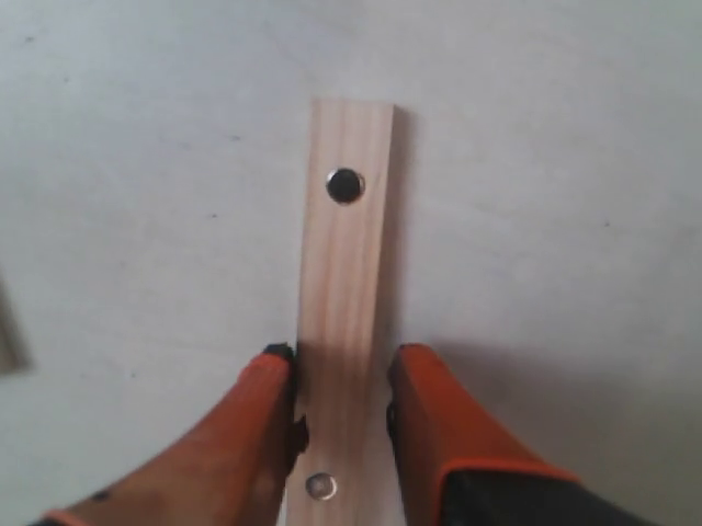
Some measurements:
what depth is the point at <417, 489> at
Looks like 95 mm.
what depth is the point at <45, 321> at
Looks like 133 mm.
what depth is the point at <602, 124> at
Looks like 114 mm.
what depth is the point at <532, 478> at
Looks like 70 mm.
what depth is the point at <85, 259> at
Looks like 128 mm.
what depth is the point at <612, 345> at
Looks like 127 mm.
